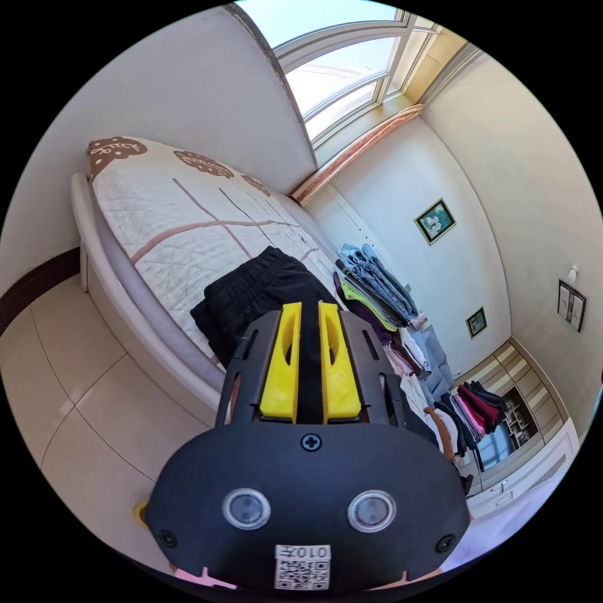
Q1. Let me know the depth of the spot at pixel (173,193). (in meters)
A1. around 0.336 meters

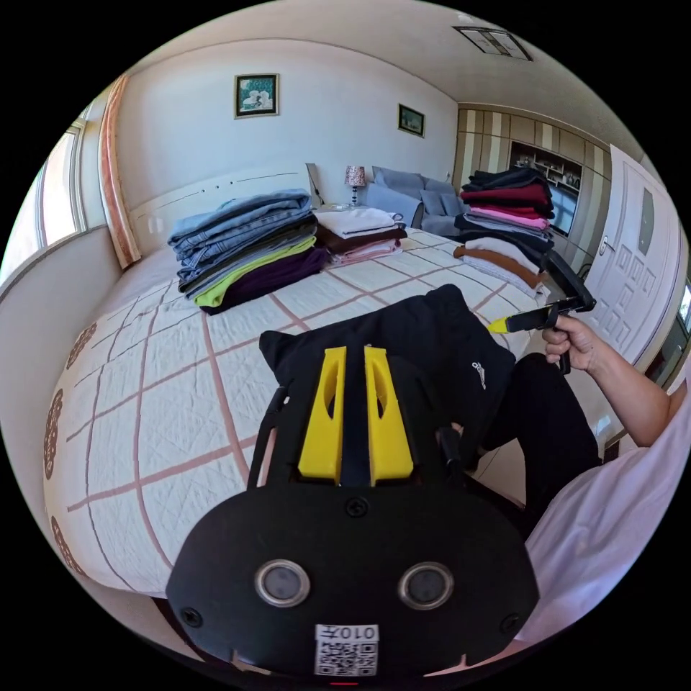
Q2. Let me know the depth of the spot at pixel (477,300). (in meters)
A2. around 0.653 meters

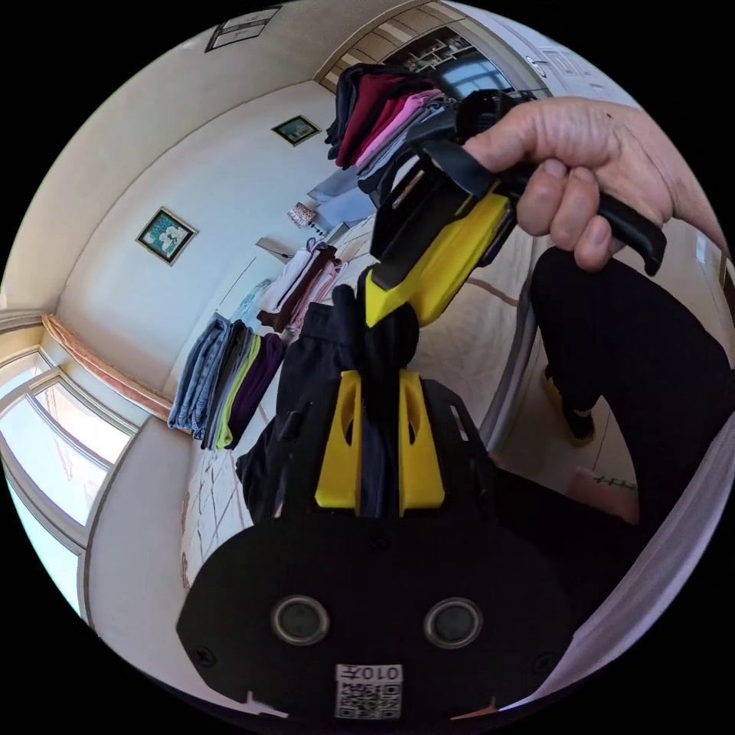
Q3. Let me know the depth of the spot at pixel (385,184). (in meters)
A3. around 0.626 meters

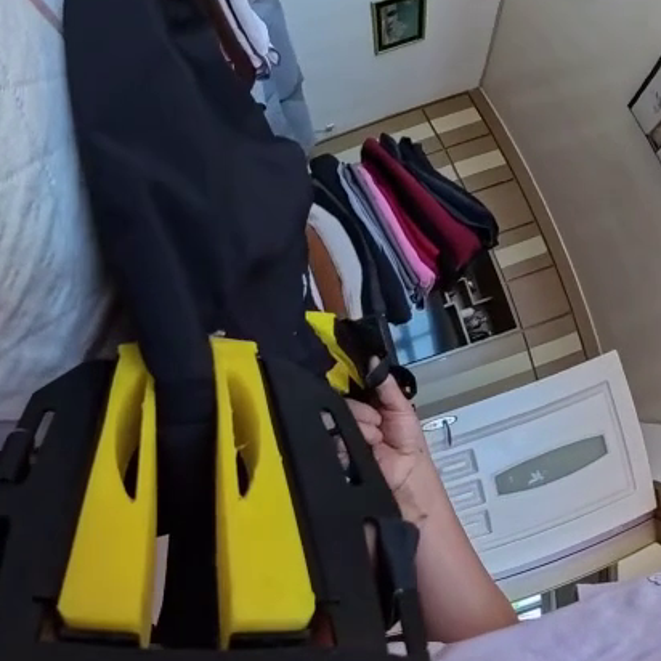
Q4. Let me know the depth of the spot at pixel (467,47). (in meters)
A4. around 4.104 meters

